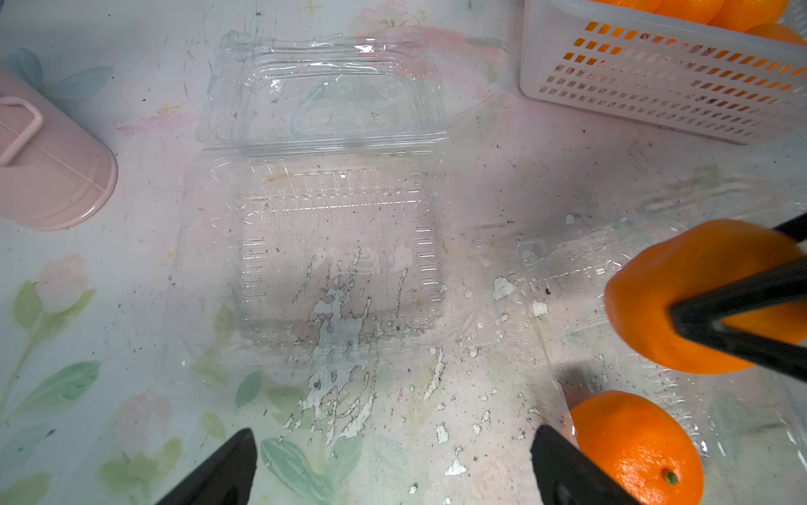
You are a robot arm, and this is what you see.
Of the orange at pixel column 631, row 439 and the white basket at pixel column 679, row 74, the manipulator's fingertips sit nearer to the orange.
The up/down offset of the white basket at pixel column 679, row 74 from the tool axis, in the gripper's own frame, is 119 mm up.
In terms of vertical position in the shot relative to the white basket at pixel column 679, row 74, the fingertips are further down.
